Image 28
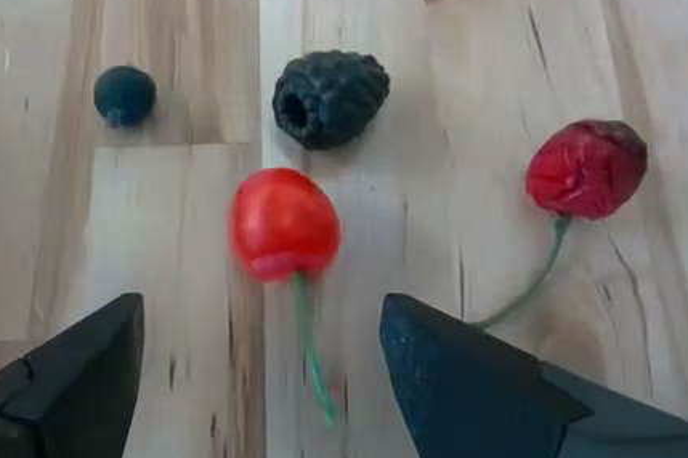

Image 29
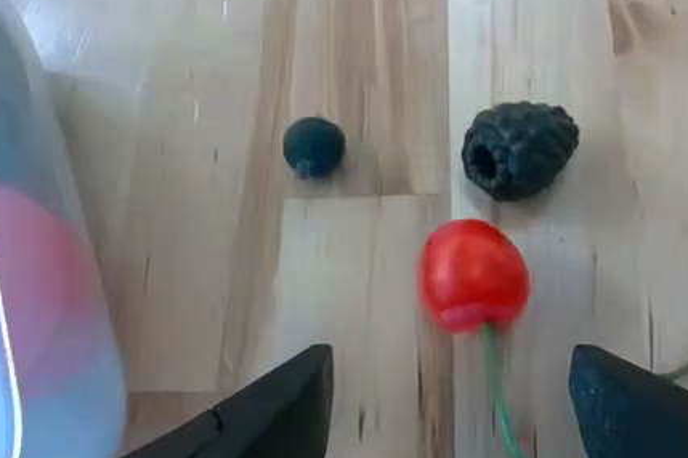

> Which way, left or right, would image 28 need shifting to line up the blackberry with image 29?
right
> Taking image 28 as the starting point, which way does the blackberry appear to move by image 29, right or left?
right
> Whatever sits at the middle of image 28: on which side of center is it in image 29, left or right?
right
